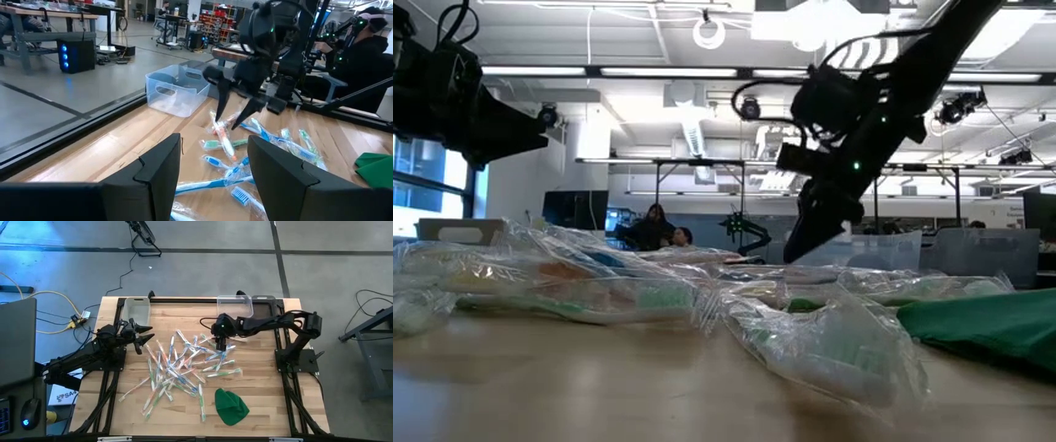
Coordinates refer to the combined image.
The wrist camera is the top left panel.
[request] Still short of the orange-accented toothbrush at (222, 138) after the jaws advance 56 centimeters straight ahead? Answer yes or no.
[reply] No
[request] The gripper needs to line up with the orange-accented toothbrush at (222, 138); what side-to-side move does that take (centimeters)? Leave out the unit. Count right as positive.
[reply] +4.3
